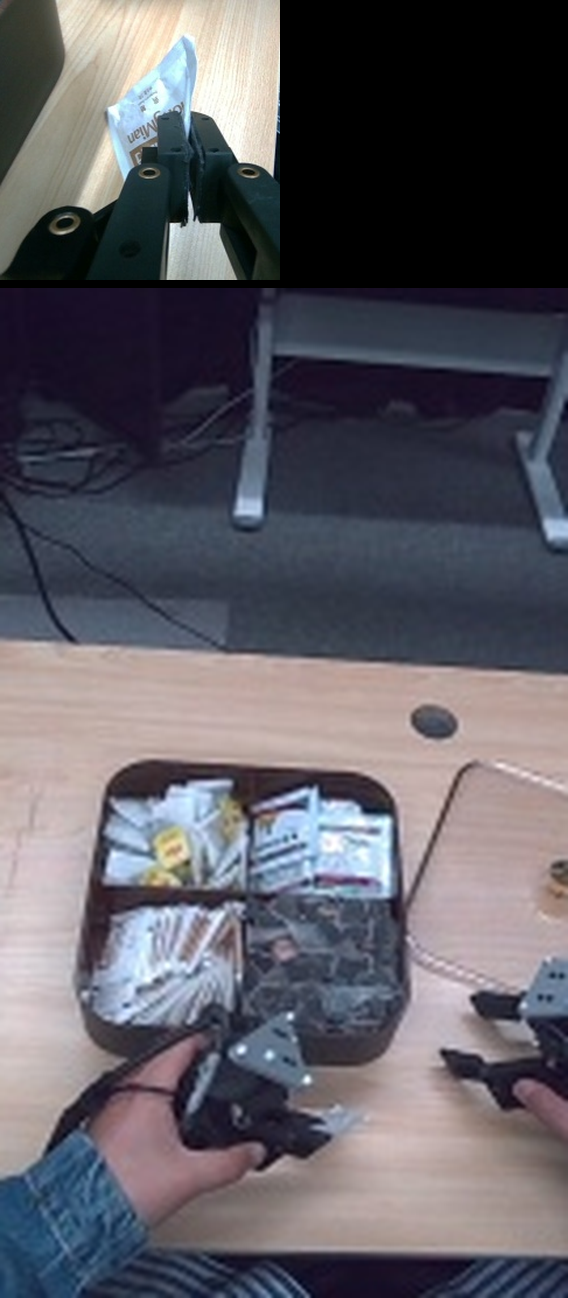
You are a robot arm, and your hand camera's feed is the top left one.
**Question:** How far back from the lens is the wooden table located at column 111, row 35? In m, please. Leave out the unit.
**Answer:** 0.165

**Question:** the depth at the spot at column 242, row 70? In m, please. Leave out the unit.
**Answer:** 0.170

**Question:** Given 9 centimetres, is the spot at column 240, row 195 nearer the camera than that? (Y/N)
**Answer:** Y

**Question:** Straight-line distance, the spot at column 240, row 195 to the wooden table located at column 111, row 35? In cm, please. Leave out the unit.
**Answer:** 13.7

